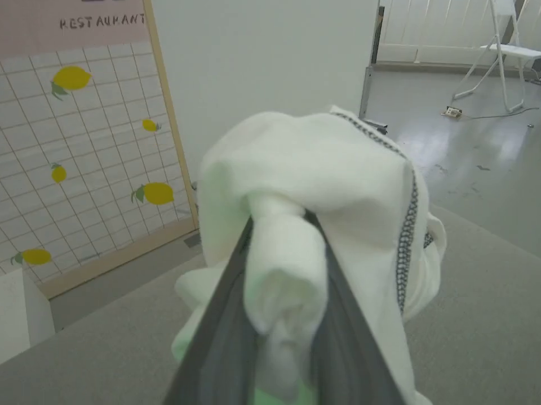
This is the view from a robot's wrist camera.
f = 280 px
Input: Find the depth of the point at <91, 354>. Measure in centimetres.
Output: 30.9 cm.
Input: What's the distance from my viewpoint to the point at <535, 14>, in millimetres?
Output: 2249 mm.
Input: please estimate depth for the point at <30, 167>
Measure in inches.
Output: 23.5 in.
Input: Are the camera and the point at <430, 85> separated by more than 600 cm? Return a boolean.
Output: False
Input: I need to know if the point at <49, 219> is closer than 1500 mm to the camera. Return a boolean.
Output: True
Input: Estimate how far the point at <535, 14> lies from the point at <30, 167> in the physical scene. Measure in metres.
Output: 3.718 m.
